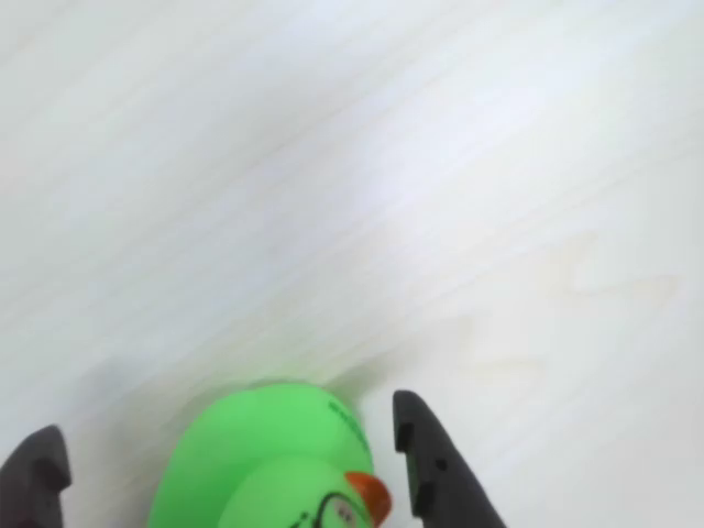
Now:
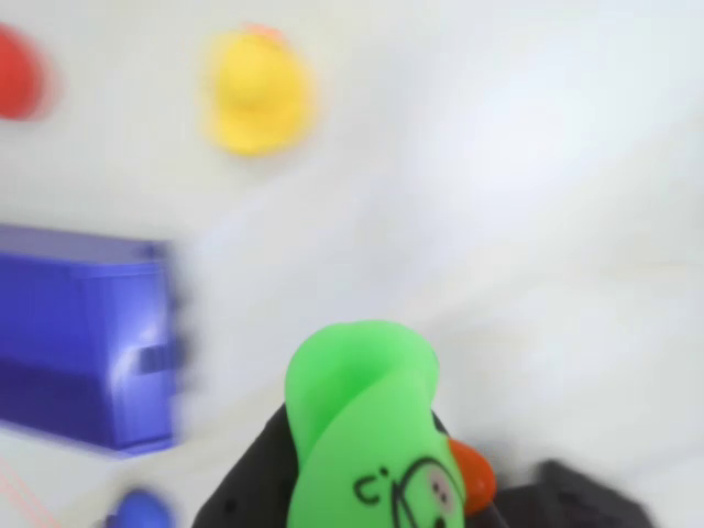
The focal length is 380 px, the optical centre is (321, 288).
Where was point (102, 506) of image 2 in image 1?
out of view
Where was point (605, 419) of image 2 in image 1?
out of view
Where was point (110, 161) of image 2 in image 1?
out of view
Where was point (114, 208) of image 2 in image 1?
out of view
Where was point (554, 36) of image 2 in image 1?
out of view
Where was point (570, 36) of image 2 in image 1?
out of view
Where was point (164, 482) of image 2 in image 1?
out of view
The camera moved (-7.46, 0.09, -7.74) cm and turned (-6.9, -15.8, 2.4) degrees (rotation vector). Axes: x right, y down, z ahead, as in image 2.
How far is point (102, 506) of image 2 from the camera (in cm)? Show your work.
Same point in image 1: out of view, so can't triangulate
Depth ≈ 27.3 cm
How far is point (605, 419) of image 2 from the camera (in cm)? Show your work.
Same point in image 1: out of view, so can't triangulate
Depth ≈ 19.6 cm
